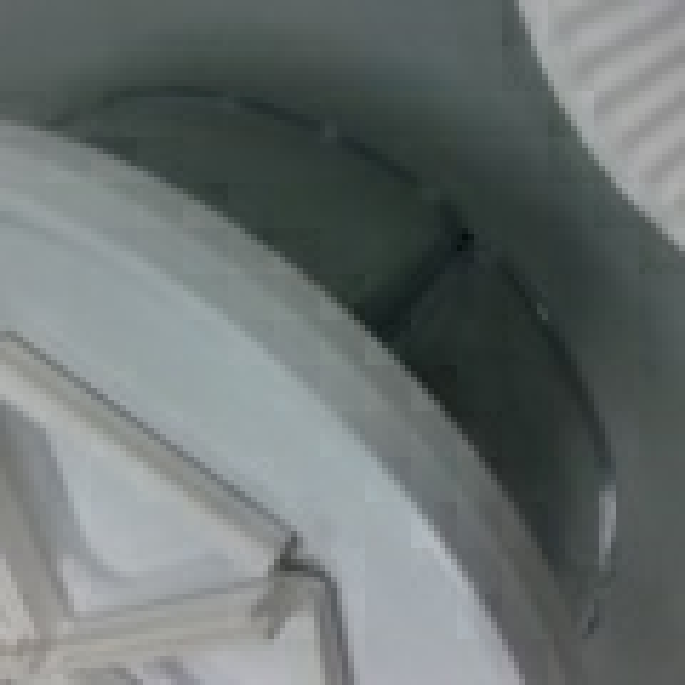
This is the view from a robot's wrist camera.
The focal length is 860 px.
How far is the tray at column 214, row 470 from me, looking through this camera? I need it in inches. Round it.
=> Around 7 inches.
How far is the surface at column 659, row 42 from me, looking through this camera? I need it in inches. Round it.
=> Around 7 inches.
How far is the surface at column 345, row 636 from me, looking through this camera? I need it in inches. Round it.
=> Around 8 inches.
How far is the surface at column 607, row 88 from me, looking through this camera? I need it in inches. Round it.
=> Around 7 inches.
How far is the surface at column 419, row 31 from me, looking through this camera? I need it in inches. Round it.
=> Around 8 inches.
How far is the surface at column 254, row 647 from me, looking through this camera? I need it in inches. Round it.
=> Around 8 inches.
